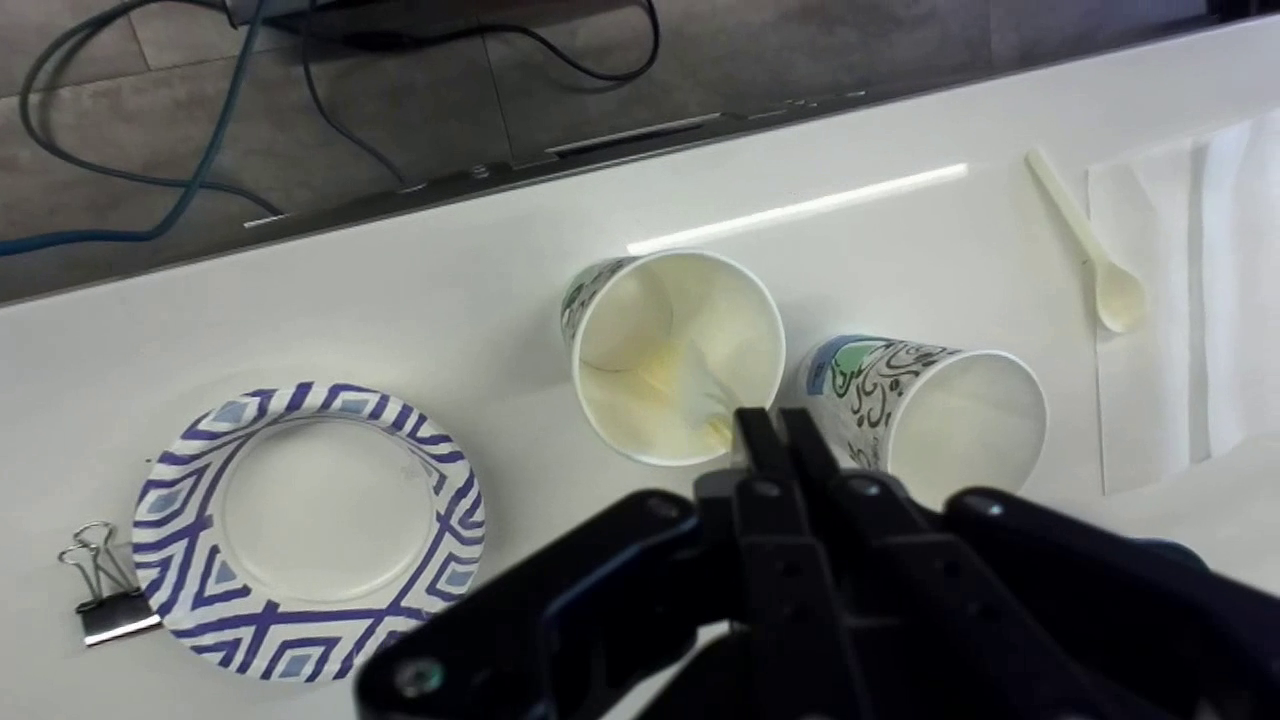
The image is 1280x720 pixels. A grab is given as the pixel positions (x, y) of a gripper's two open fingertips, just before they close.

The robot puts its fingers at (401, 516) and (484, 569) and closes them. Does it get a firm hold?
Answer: Yes

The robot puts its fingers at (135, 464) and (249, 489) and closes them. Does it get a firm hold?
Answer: Yes

